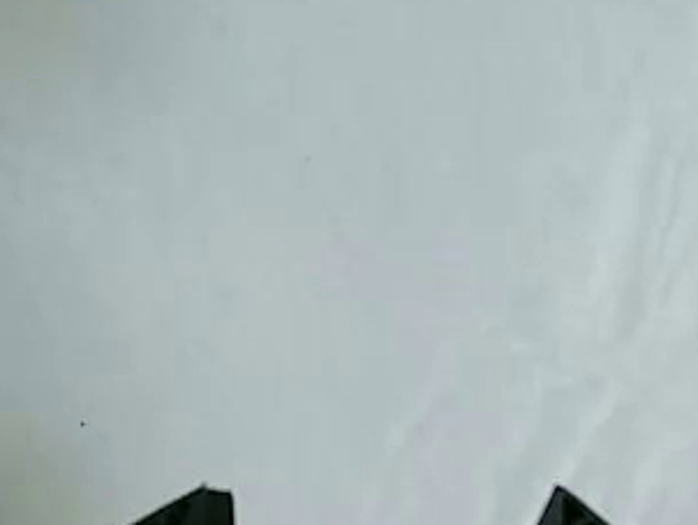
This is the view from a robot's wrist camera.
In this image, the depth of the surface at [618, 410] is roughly 23cm.
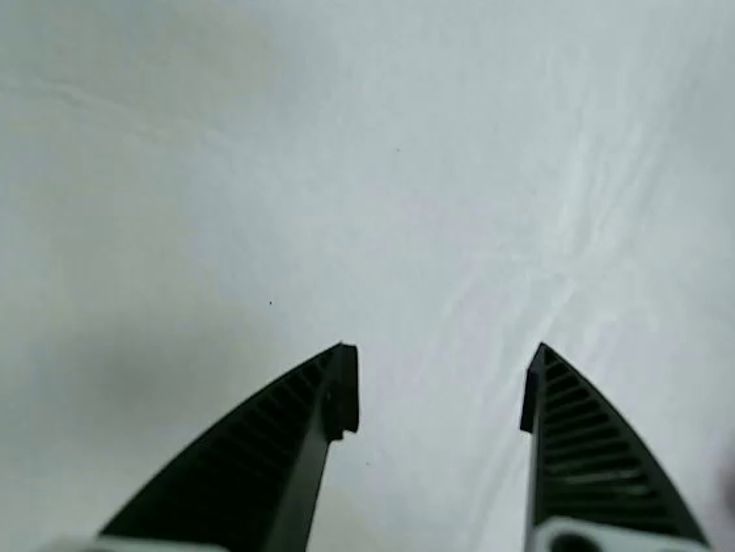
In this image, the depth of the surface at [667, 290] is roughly 22cm.
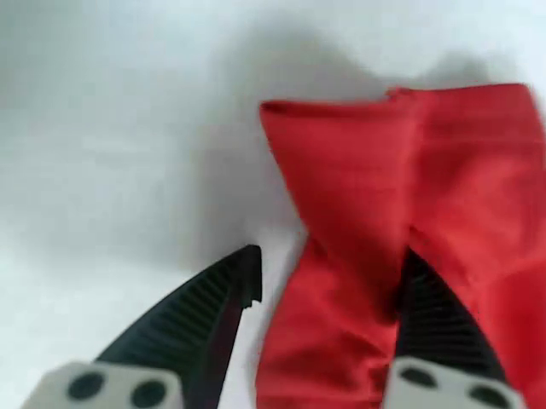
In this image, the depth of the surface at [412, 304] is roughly 10cm.
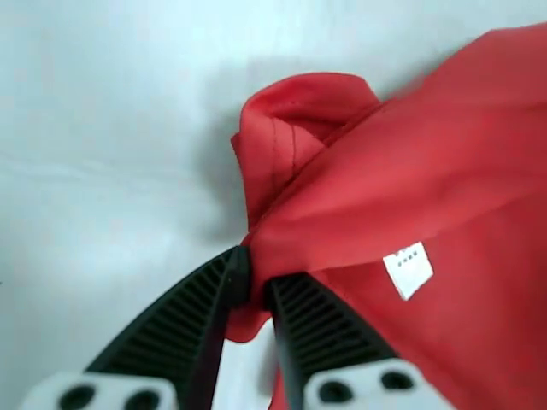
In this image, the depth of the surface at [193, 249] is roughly 16cm.
